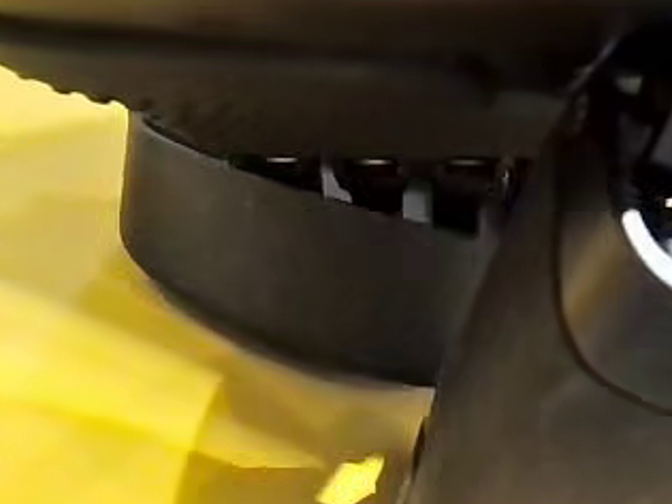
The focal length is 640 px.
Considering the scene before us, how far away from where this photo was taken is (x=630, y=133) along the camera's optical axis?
5.4 cm

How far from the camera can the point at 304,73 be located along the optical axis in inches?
2.43

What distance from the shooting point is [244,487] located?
9.8cm

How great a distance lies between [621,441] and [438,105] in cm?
3.8

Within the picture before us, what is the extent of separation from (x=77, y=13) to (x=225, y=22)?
0.01 m

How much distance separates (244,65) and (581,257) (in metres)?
0.04

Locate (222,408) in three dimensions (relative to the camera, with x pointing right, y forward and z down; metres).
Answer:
(-0.018, 0.108, 0.026)

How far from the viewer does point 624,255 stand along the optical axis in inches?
2.02

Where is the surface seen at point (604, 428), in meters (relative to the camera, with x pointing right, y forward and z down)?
(0.026, 0.058, 0.017)

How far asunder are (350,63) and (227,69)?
0.037 feet

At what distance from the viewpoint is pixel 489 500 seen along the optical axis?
0.07 m

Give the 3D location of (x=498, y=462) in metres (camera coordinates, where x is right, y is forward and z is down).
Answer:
(0.019, 0.072, 0.024)

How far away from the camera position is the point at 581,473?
0.204 ft

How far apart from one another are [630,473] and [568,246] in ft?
0.08

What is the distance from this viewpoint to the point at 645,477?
0.194 ft

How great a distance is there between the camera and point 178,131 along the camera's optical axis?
8.1cm

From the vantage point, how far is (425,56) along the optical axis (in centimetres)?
5.8
